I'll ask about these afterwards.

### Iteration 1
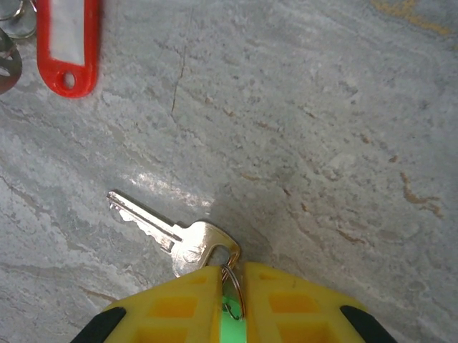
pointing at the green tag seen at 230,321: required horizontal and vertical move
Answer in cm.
0.1 cm to the left / 1.9 cm down
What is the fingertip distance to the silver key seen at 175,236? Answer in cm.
2.5 cm

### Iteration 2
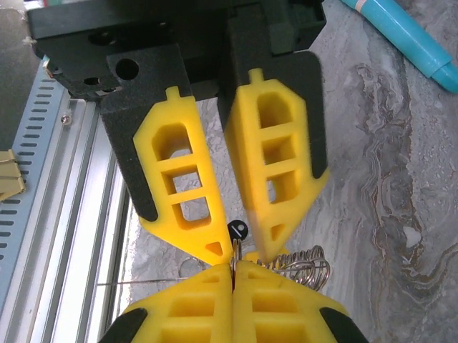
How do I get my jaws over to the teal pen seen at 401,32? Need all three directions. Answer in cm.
21.9 cm to the right / 8.3 cm up / 32.6 cm forward
